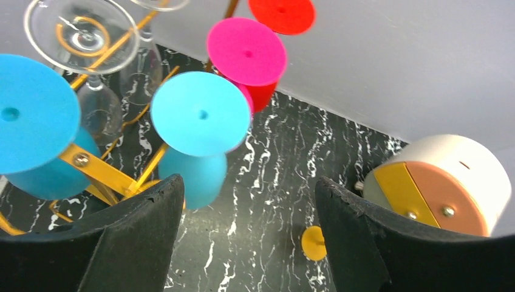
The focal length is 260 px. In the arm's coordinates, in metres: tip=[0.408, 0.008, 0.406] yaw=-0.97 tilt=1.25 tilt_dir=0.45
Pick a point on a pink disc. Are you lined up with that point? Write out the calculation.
Pink disc: at (245, 47)
Where the gripper would land if it went straight down: (163, 222)
Error right in the picture ≈ 0.016 m
Error up in the picture ≈ 0.133 m
Picture right, in the arm's axes = (cos(yaw), sin(yaw)) = (cos(-0.97), sin(-0.97)) = (0.565, -0.825)
Picture up, in the arm's axes = (-sin(yaw), cos(yaw)) = (0.825, 0.565)
Move = error right * picture right + error up * picture up = 0.016 * (0.565, -0.825) + 0.133 * (0.825, 0.565) = (0.119, 0.062) m
New position = tip + move = (0.408, 0.008) + (0.119, 0.062) = (0.527, 0.070) m
Distance to move = sqrt(0.119^2 + 0.062^2) = 0.134 m
Lined up (within 0.02 m)? 0.134 >= 0.02, so no
